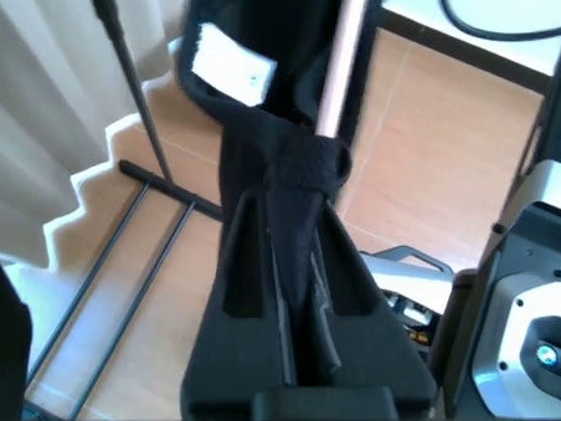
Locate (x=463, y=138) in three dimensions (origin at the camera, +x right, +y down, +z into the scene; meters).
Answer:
(0.665, -0.263, 1.505)

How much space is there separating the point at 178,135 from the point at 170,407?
35.20 inches

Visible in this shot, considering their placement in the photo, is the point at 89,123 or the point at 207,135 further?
the point at 207,135

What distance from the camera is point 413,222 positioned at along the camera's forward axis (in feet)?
4.56

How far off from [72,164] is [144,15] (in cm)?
47.5

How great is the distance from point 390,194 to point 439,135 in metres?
0.31

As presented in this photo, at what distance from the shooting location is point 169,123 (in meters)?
1.43

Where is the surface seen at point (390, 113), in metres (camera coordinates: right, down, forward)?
(0.403, -0.358, 1.512)

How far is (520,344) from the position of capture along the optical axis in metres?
0.38

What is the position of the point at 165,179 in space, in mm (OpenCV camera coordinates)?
(-387, -104, 1322)

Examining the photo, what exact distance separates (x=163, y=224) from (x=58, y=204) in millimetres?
319

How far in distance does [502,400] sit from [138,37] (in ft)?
3.84

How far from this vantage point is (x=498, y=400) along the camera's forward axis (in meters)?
0.36

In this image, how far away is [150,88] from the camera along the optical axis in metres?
1.39

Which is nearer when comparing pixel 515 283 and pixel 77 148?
pixel 515 283

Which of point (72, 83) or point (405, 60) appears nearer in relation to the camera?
point (72, 83)

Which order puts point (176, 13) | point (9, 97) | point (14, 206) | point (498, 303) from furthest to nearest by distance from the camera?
point (176, 13) → point (14, 206) → point (9, 97) → point (498, 303)

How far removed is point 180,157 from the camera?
140.1cm

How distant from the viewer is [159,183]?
131.8 cm

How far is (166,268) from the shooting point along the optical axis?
1.24 meters

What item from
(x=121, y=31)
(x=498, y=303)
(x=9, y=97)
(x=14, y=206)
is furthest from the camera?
(x=14, y=206)

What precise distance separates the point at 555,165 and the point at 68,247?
4.149 feet

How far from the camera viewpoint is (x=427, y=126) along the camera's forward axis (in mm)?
1509
